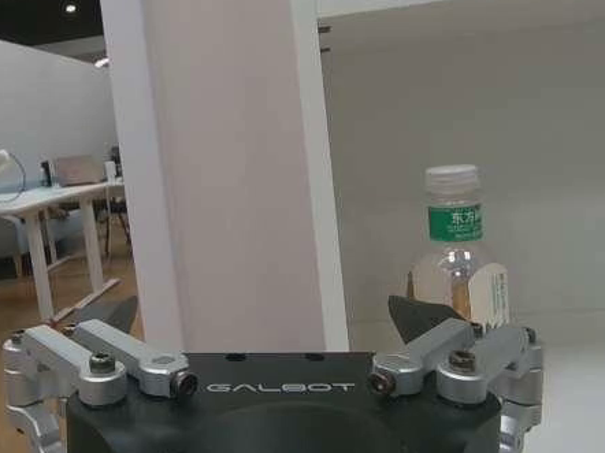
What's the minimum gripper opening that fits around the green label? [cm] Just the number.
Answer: 2.7
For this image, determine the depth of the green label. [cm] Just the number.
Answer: 41.9
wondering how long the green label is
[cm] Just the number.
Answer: 3.8
